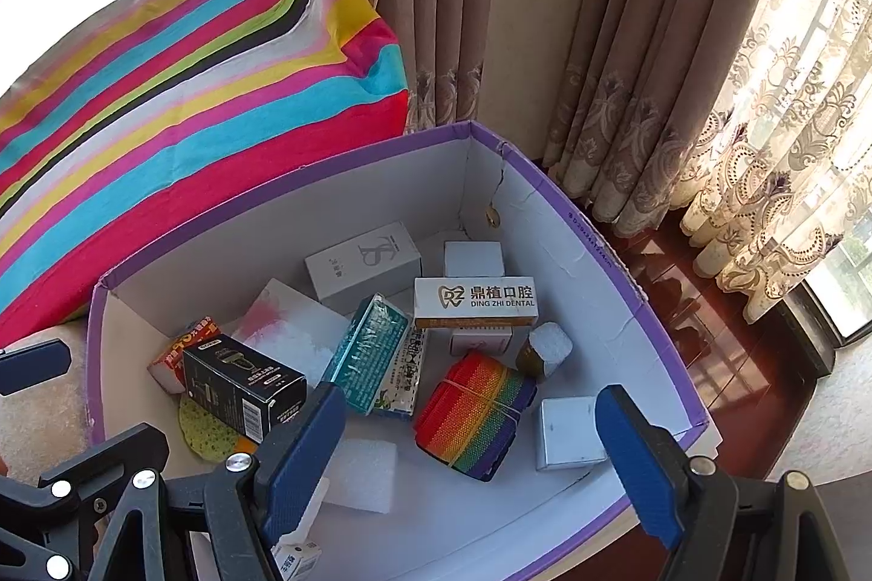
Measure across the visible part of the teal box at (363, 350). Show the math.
Actual size: about 3.3 cm
Endpoints: (341, 339), (391, 364)
Size in the image = sqrt((391 - 341)^2 + (364 - 339)^2) = 56 px
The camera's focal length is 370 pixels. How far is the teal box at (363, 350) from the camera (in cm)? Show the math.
Distance = focal length * actual size / size in the image = 370 * 3.3 / 56 = 21.8 cm
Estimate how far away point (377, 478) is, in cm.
20.1
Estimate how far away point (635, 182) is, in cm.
80.5
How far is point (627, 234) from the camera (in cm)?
92.7
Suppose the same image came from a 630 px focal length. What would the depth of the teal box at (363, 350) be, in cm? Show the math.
Distance = focal length * actual size / size in the image = 630 * 3.3 / 56 = 37.1 cm
